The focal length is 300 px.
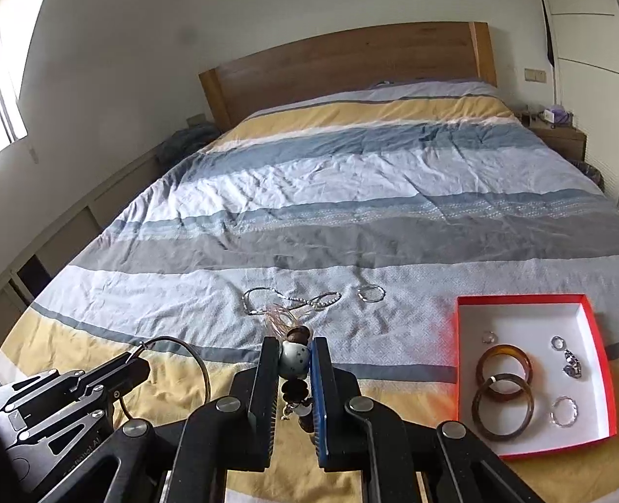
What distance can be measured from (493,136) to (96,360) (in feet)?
4.44

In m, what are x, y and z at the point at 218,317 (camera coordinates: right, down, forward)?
(-0.151, 0.108, 0.478)

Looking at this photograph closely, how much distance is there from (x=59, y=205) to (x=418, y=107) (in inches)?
75.95

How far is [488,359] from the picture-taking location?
30.5cm

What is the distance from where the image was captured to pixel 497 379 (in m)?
0.26

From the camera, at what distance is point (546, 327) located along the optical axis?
308 mm

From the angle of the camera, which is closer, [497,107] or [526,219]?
[526,219]

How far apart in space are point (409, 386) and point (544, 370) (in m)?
0.18

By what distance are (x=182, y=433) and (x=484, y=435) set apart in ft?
1.03

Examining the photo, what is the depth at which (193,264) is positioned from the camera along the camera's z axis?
0.64 meters

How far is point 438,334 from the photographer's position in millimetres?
357

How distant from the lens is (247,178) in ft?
3.32

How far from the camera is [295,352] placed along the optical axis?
106 millimetres

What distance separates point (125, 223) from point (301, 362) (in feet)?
3.63

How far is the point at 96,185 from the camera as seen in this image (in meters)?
1.46

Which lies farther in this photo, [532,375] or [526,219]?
[526,219]

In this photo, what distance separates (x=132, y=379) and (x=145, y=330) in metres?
0.38

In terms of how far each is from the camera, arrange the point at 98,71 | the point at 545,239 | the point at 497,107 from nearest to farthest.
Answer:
the point at 545,239 → the point at 497,107 → the point at 98,71

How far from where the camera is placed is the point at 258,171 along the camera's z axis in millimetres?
1050

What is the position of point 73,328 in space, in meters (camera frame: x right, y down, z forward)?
(-0.552, 0.173, 0.531)

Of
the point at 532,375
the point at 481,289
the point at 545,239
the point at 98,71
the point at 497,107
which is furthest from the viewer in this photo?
the point at 98,71

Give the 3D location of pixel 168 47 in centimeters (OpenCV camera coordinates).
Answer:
(-98.1, -149.1, 163.7)
